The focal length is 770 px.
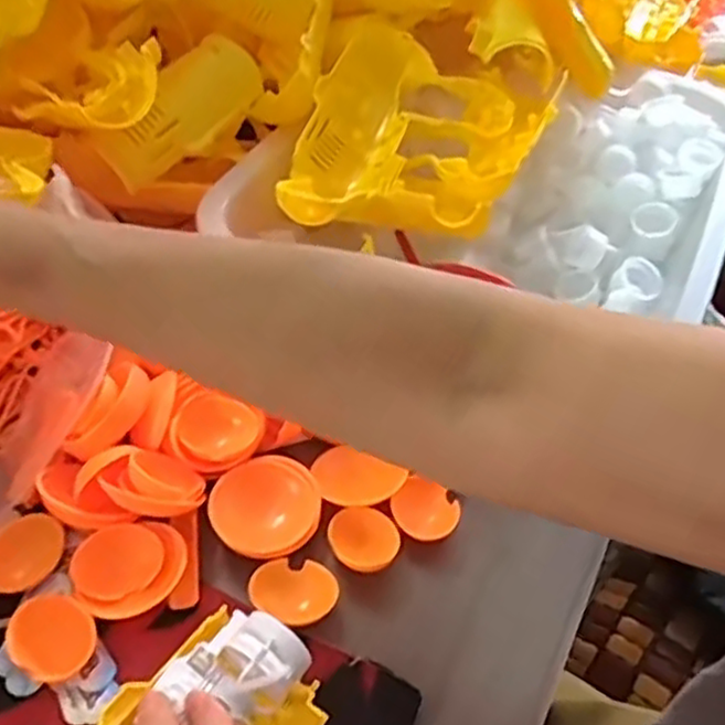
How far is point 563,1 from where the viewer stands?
56.0 centimetres

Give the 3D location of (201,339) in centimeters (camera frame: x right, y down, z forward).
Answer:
(-5.9, -0.8, 27.9)

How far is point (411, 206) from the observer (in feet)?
1.566

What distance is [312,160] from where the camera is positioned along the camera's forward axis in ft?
1.648

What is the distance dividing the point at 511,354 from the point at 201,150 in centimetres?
31.8

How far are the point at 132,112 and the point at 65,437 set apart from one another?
0.186 m

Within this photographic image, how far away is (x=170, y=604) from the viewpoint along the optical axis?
1.239 feet

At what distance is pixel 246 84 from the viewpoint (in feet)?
1.661

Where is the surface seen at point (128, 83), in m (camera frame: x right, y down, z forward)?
(-0.132, -0.157, 0.434)

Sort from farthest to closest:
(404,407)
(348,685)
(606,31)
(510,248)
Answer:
(606,31) → (510,248) → (348,685) → (404,407)

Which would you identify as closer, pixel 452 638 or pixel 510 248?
pixel 452 638

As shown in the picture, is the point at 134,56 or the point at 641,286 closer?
the point at 134,56

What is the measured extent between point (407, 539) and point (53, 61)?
1.184 feet

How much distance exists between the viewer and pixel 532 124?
52.7 centimetres

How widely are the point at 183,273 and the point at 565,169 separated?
0.358 m

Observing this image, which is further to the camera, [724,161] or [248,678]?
[724,161]

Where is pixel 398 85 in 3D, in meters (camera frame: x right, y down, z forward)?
(0.025, -0.191, 0.530)

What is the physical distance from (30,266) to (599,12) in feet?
1.616

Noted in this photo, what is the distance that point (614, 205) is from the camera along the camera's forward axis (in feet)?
1.741

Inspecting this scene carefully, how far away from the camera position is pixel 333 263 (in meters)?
0.273

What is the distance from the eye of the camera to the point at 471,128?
52.7 centimetres

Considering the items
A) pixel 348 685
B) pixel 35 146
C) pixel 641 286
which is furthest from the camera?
pixel 641 286

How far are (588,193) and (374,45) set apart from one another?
7.08 inches
